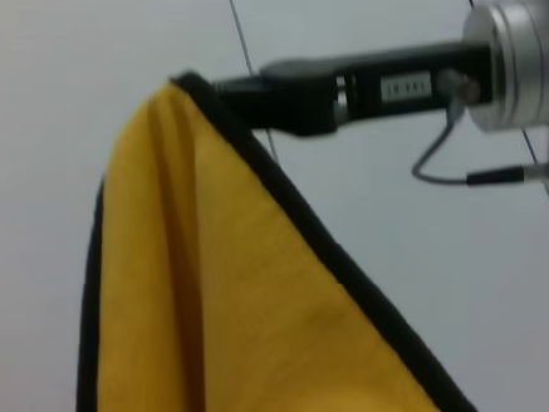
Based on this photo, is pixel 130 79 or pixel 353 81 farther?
pixel 130 79

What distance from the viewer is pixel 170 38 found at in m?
0.63

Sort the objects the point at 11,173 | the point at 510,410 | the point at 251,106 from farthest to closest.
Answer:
the point at 510,410 > the point at 11,173 > the point at 251,106

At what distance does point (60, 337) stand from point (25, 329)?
0.077 ft

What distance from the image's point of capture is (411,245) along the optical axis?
0.72 meters

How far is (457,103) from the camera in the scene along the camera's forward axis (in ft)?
0.98

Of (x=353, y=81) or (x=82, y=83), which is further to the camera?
(x=82, y=83)

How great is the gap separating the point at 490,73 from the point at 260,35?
405 millimetres

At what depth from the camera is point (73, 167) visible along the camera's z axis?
0.54 metres

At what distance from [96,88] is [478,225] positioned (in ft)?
1.32

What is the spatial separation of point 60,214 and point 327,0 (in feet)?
1.19

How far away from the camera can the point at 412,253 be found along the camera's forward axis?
716mm

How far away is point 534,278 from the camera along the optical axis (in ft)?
2.57

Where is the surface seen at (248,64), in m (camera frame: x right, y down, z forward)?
(-0.023, -0.123, 0.663)

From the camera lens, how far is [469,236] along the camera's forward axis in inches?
29.91

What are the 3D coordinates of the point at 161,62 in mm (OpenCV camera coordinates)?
(-91, -117, 613)

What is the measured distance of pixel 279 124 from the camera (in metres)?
0.30
